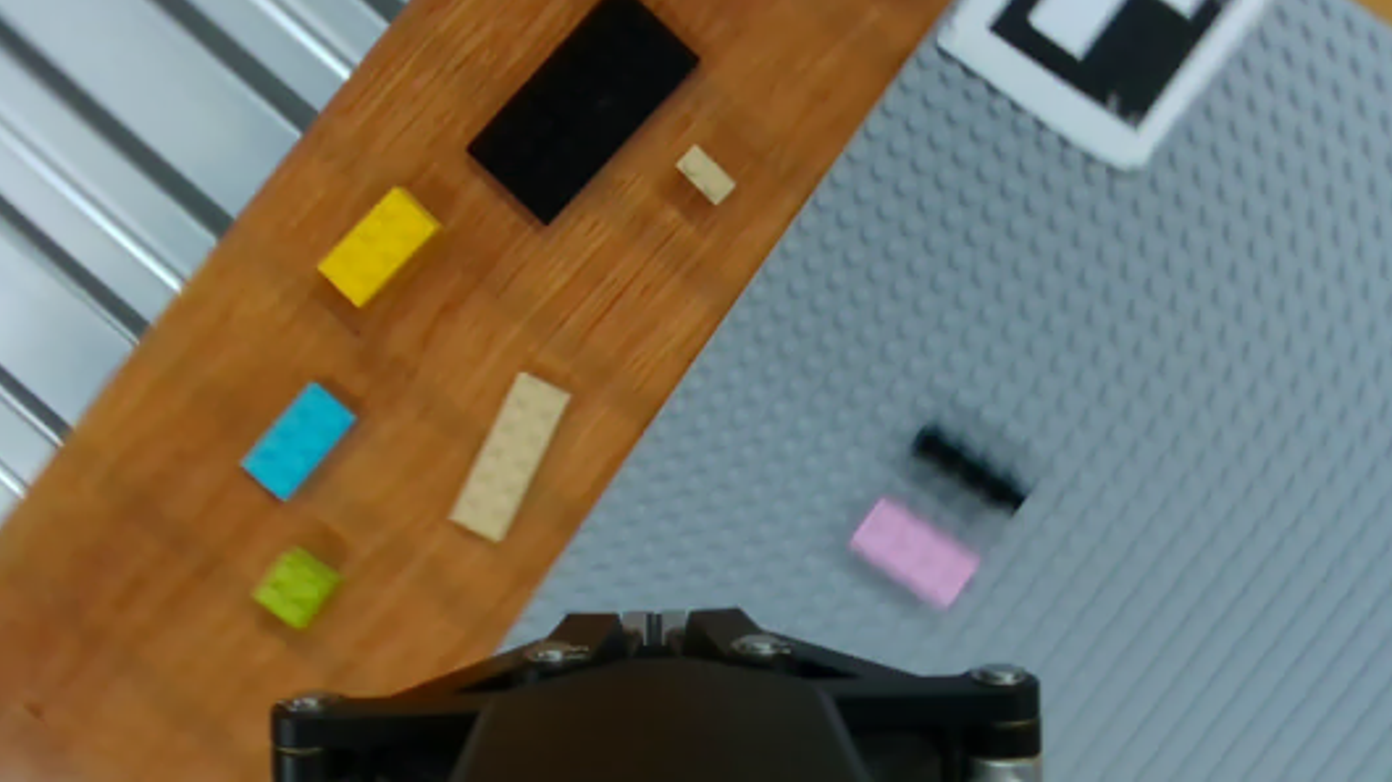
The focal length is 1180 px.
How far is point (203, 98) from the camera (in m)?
0.341
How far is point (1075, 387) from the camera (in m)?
0.337
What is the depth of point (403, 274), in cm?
33.8
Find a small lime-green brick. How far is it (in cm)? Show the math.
Location: (295, 589)
Edges: (276, 616), (316, 560)
Size in pixels = sqrt((316 - 276)^2 + (616 - 560)^2) = 69 px
True size: about 1.9 cm
Depth = focal length * true size / size in pixels = 1180 * 1.9 / 69 = 32.5 cm
